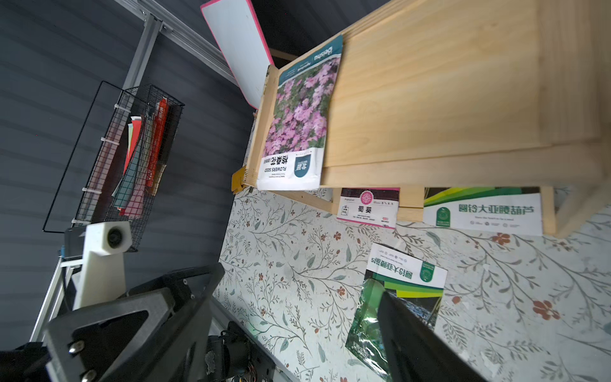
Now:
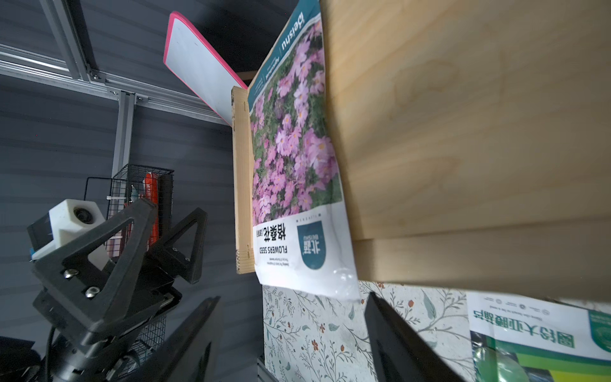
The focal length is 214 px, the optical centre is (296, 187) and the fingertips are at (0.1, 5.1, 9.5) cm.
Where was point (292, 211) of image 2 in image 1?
[294, 149]
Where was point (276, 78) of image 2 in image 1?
[305, 75]
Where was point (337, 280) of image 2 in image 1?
[310, 181]
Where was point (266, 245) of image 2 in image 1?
[271, 167]
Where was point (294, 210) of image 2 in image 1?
[296, 149]
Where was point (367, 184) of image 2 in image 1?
[335, 143]
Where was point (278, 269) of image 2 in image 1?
[277, 179]
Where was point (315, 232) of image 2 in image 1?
[306, 159]
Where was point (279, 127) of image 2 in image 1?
[299, 103]
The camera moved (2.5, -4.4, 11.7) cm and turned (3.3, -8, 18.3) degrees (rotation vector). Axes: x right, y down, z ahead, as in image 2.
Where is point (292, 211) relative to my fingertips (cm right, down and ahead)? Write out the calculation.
In image 1: (294, 149)
Lens distortion: small, but non-square pixels can throw off triangulation
Depth ≈ 13.5 cm
Right of the camera = (x − centre x) × depth / focal length = (292 − 296) × 13.5 / 214 = -0.3 cm
Down from the camera = (y − centre y) × depth / focal length = (211 − 187) × 13.5 / 214 = 1.5 cm
Offset = (right, down, depth) − fingertips = (-0.3, 1.5, 13.5) − (0.1, 5.1, 9.5) = (-0.4, -3.6, 4.0) cm
Between the fingers? no
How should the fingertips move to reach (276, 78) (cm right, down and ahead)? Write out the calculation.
In image 1: (305, 75)
Lens distortion: small, but non-square pixels can throw off triangulation
Depth ≈ 16.4 cm
Right of the camera ≈ -1.5 cm
Down from the camera ≈ -7.8 cm
Offset = (right, down, depth) − fingertips = (-1.5, -7.8, 16.4) − (0.1, 5.1, 9.5) = (-1.6, -12.9, 6.9) cm
Between the fingers? no
